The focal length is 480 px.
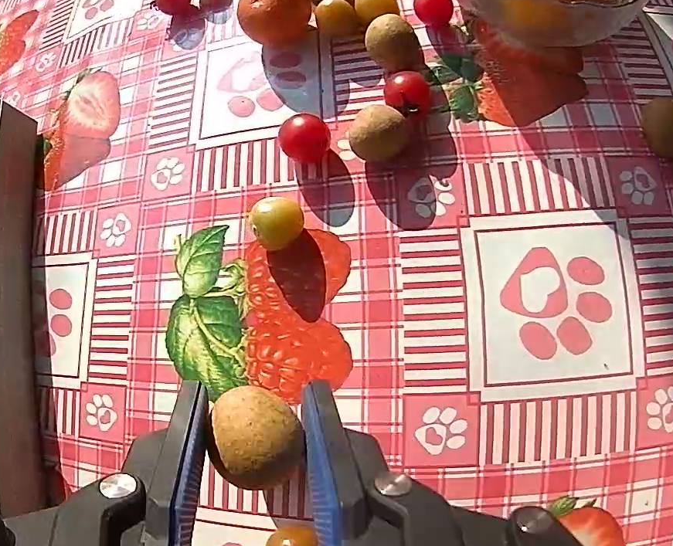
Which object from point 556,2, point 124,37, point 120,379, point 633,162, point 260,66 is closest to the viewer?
point 556,2

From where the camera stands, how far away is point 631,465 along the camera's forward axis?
0.501 ft

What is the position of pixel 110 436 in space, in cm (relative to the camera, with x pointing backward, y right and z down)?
(-19.8, -10.6, 7.9)

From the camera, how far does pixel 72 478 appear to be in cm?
19.6

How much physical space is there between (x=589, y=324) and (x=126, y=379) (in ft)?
0.674

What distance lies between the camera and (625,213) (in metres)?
0.177

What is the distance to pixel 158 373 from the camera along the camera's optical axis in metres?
0.201

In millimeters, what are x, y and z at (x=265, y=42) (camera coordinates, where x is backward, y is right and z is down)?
(-222, -33, -119)

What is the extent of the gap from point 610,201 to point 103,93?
28.2cm

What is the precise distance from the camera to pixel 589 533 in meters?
0.149

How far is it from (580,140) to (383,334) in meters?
0.124

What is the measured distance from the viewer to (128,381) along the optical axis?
0.204m

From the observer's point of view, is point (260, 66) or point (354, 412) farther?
point (260, 66)

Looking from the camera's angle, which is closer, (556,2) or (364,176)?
(556,2)

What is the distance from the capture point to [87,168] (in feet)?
0.790

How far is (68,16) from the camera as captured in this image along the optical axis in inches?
11.46

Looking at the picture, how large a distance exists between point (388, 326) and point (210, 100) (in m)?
0.149

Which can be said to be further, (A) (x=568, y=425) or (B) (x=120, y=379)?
(B) (x=120, y=379)

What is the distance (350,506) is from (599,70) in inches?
8.83

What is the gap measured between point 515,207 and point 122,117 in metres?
0.216

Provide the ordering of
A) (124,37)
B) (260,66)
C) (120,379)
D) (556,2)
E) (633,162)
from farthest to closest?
1. (124,37)
2. (260,66)
3. (120,379)
4. (633,162)
5. (556,2)

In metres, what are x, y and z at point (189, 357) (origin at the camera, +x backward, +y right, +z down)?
(-0.200, -0.064, 0.038)

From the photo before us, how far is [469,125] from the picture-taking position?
20.1 centimetres
